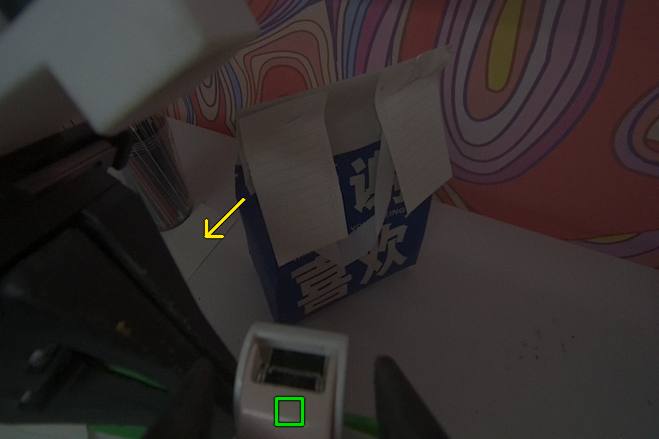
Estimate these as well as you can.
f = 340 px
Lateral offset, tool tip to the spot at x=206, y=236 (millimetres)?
left: 136 mm
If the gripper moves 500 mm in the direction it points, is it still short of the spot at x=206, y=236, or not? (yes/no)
no
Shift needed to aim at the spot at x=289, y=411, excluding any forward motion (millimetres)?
left: 2 mm; down: 9 mm
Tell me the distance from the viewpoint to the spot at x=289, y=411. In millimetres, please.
about 96 mm
